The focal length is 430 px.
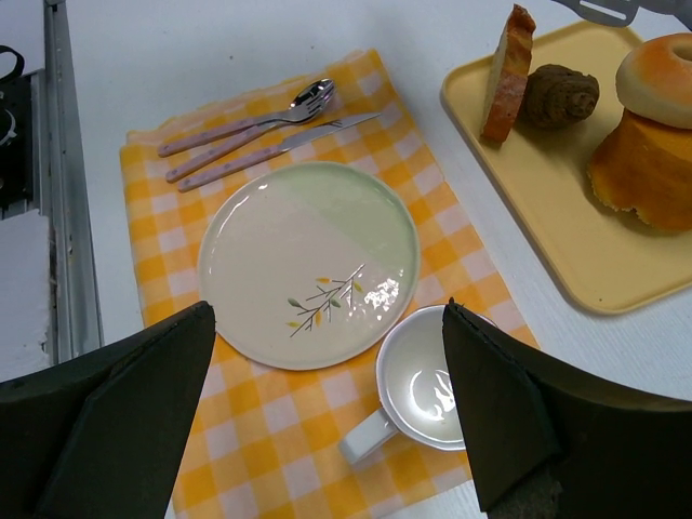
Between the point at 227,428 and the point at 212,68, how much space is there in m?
0.436

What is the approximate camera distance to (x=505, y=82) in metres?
0.378

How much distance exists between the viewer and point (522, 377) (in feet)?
0.283

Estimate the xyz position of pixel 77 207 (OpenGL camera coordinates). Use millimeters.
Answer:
(-311, 68, -484)

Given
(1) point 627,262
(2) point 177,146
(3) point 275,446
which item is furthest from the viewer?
(2) point 177,146

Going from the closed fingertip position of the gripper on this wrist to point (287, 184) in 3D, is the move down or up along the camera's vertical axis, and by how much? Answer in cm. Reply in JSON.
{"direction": "up", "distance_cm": 10.1}

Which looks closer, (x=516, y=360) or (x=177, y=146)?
(x=516, y=360)

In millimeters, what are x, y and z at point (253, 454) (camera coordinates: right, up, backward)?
(-74, -151, -337)

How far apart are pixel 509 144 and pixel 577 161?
0.068 metres

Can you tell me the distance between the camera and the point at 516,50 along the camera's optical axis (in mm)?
379

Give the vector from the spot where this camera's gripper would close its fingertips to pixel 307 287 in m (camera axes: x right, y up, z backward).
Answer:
(-0.029, -0.003, -0.242)

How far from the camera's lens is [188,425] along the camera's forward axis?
126mm

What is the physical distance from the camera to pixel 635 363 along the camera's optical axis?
339 millimetres

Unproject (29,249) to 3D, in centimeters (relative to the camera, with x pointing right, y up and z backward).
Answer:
(-34.4, 1.8, -45.5)

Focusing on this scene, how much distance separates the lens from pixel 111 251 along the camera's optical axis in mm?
444

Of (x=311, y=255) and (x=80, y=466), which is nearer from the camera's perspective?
(x=80, y=466)

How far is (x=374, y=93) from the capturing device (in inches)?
18.78

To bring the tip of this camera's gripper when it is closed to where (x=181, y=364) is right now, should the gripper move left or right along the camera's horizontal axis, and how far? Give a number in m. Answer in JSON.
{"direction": "left", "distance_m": 0.040}

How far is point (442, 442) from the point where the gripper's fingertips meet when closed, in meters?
0.136

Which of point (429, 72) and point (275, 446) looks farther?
point (429, 72)

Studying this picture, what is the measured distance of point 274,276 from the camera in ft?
1.311

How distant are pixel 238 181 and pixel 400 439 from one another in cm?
30.3

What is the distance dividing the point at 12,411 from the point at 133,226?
42.4 centimetres

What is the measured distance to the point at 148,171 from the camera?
1.539 feet

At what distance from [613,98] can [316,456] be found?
0.460 meters

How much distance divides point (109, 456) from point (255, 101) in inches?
18.71

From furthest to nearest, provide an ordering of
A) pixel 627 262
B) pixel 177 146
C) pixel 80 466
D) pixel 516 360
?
pixel 177 146
pixel 627 262
pixel 516 360
pixel 80 466
